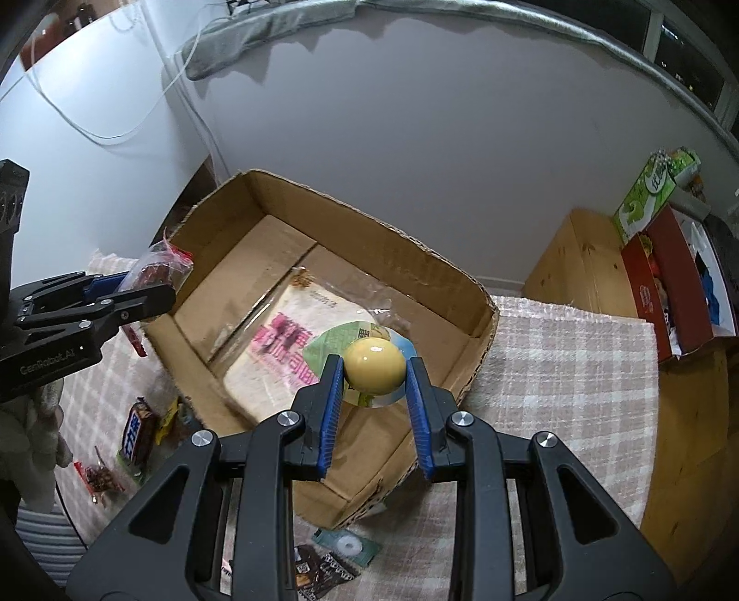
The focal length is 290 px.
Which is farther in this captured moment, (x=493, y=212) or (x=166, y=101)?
(x=493, y=212)

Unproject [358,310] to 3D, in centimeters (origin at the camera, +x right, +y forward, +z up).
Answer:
(-0.8, 18.6, -1.2)

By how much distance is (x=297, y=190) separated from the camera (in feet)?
0.730

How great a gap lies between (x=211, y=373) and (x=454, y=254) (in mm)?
786

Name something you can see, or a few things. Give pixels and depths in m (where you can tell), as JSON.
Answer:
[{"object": "chocolate bar", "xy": [136, 435]}, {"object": "small red packet", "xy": [99, 479]}, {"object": "yellow egg-shaped jelly cup", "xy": [375, 365], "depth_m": 0.113}, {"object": "wooden cabinet", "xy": [582, 273], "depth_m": 0.520}, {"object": "red box", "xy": [679, 296]}]

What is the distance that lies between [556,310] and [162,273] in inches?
11.92

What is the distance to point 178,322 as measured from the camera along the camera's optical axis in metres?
0.236

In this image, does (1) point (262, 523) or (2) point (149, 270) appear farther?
(2) point (149, 270)

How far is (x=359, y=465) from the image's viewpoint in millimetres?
172

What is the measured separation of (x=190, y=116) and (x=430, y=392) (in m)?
0.778

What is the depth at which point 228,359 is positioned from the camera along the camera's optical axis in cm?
18.6

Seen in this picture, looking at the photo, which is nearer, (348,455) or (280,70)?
(348,455)

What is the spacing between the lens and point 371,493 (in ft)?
0.431

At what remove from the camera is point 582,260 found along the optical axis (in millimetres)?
525

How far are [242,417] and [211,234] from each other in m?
0.176

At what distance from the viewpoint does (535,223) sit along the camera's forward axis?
664 millimetres

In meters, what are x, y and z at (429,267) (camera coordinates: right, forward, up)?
(0.039, 0.186, 0.016)

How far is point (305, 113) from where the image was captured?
510 mm
